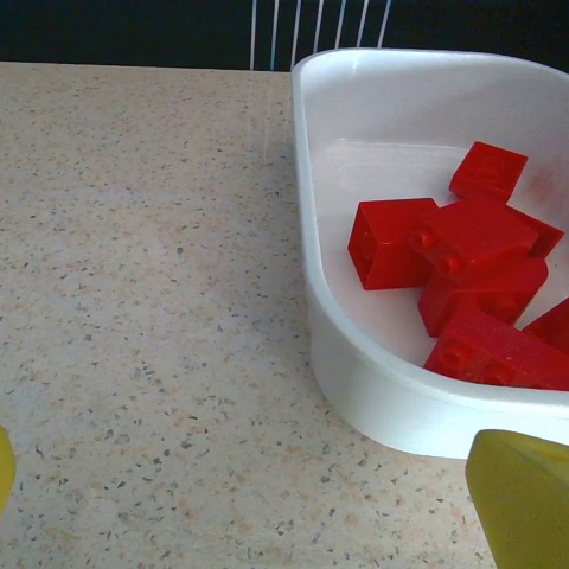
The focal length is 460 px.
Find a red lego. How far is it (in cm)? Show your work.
Pixel: (387, 261)
Edge pixels: (390, 201), (395, 287)
Span in the image = sqrt((395 - 390)^2 + (287 - 201)^2) = 86 px
Actual span ≈ 4.2 cm
Depth = focal length * actual span / span in the image = 460 * 4.2 / 86 = 22.5 cm
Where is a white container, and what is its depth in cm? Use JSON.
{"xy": [389, 119], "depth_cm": 30.3}
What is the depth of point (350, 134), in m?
0.307
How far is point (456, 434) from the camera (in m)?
0.139
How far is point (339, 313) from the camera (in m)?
0.138
